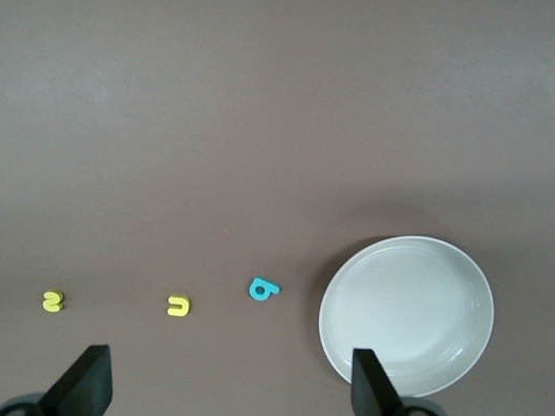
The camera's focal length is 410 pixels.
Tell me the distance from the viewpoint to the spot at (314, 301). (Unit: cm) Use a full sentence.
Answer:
The depth of the spot at (314, 301) is 48.5 centimetres.
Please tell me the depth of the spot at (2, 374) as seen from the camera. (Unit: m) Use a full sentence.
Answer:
From the lens, the spot at (2, 374) is about 0.491 metres away.
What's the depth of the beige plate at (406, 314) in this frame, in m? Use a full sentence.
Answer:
The beige plate at (406, 314) has a depth from the camera of 0.486 metres.
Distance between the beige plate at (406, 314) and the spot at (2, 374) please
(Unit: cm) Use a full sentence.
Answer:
In the real scene, the beige plate at (406, 314) and the spot at (2, 374) are separated by 49.9 centimetres, point to point.
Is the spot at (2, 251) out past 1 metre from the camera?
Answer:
No
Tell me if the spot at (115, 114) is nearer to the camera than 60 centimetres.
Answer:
Yes
